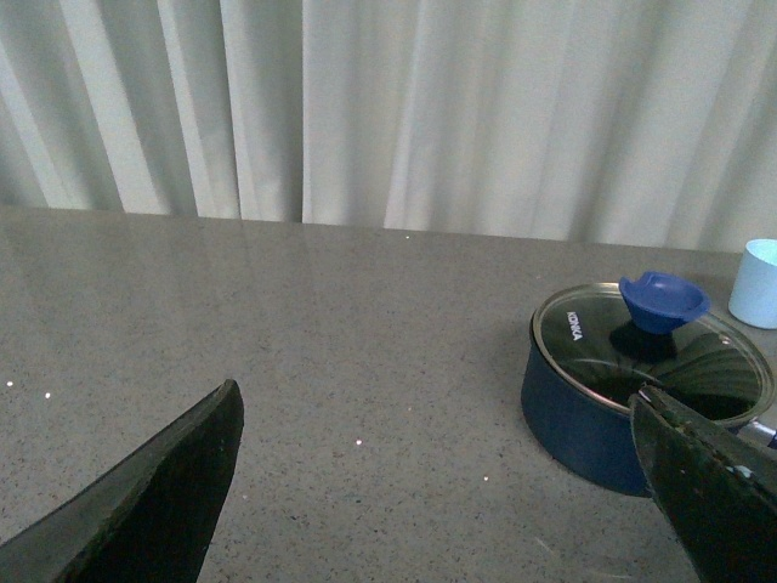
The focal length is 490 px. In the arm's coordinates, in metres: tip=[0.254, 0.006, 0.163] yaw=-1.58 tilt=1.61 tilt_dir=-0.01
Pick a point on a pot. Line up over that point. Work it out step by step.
Pot: pixel (583, 419)
Spot straight below the gripper: below the image
Gap right in the image ~ 0.134 m
Gap up in the image ~ 0.181 m
Image right, in the arm's axes = (cos(yaw), sin(yaw)) = (cos(-1.58), sin(-1.58)) = (-0.009, -1.000)
Image up, in the arm's axes = (-sin(yaw), cos(yaw)) = (1.000, -0.009)
Move = gap right * image right + gap up * image up = 0.134 * (-0.009, -1.000) + 0.181 * (1.000, -0.009) = (0.180, -0.136) m
Target = tip + move = (0.254, 0.006) + (0.180, -0.136) = (0.434, -0.130) m
Distance to move = sqrt(0.180**2 + (-0.136)**2) = 0.226 m
Lined up before the move (within 0.02 m)? 0.226 >= 0.02, so no
